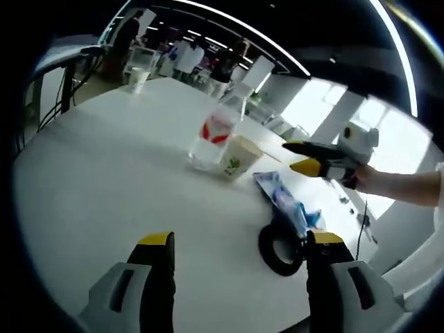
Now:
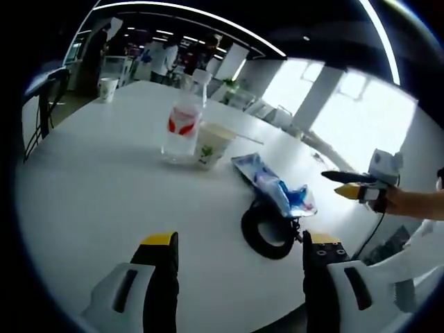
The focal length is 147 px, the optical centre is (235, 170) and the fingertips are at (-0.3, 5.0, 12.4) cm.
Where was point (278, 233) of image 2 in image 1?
[290, 251]
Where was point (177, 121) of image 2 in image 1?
[212, 129]
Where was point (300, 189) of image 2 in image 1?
[315, 212]
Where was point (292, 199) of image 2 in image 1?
[307, 221]
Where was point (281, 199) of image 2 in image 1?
[299, 220]
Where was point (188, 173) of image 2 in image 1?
[211, 181]
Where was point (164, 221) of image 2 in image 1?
[180, 226]
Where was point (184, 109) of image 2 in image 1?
[221, 119]
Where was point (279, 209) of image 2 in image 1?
[296, 230]
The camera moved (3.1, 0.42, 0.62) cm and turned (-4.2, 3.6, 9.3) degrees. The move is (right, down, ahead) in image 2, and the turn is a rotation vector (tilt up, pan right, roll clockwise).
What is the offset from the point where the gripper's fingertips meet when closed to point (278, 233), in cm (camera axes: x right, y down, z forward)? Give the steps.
Same point in image 1: (290, 251)
Lens distortion: too large to triangulate
Depth ≈ 24.5 cm
Right of the camera ≈ 7.9 cm
Down from the camera ≈ 11.5 cm
From the fingertips = (right, down, depth) − fingertips = (7.9, 11.5, 24.5) − (-0.3, 5.0, 12.4) = (8.2, 6.5, 12.1) cm
Would the fingertips close on that exact spot? no
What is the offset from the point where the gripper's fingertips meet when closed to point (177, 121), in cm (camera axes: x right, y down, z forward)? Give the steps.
Same point in image 1: (212, 129)
Lens distortion: too large to triangulate
Depth ≈ 21.8 cm
Right of the camera ≈ -9.6 cm
Down from the camera ≈ -8.1 cm
From the fingertips = (right, down, depth) − fingertips = (-9.6, -8.1, 21.8) − (-0.3, 5.0, 12.4) = (-9.3, -13.1, 9.4) cm
Would the fingertips close on that exact spot? no
